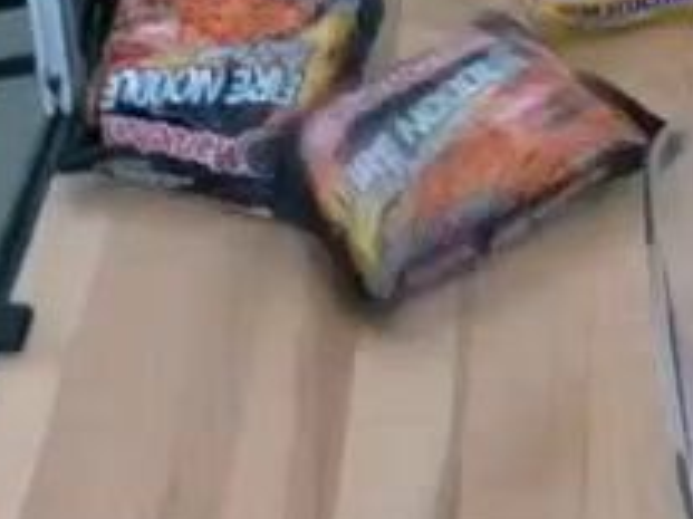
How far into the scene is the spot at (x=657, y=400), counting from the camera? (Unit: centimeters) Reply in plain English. Estimated at 40.5 centimetres.
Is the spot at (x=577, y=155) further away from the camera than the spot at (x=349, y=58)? no
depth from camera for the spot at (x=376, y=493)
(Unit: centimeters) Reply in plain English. It's roughly 40.9 centimetres from the lens.
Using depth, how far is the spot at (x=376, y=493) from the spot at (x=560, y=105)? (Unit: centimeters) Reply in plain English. 18.2 centimetres or so.
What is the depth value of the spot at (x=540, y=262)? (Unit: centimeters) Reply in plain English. Around 46.1 centimetres.
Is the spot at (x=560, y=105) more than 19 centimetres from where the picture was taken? yes
